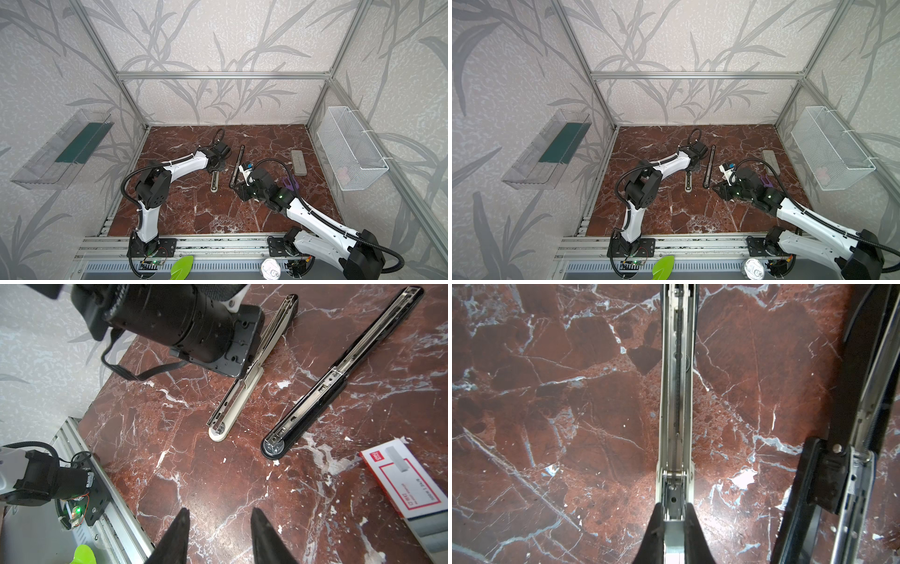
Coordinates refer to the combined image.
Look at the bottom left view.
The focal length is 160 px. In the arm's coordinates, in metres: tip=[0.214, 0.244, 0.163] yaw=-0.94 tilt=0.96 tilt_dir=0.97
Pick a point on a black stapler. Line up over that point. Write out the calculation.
Black stapler: at (339, 380)
Going straight down, the gripper lands at: (263, 506)
Gap right in the picture ~ 0.123 m
Gap up in the picture ~ 0.146 m
Picture right, in the arm's axes = (cos(yaw), sin(yaw)) = (cos(-0.94), sin(-0.94)) = (0.590, -0.808)
Picture up, in the arm's axes = (-sin(yaw), cos(yaw)) = (0.808, 0.590)
Move = gap right * picture right + gap up * picture up = 0.123 * (0.590, -0.808) + 0.146 * (0.808, 0.590) = (0.191, -0.013) m
Target = tip + move = (0.214, 0.244) + (0.191, -0.013) = (0.405, 0.231) m
Length of the move = sqrt(0.191**2 + (-0.013)**2) = 0.191 m
Lined up before the move (within 0.02 m)? 0.191 >= 0.02, so no
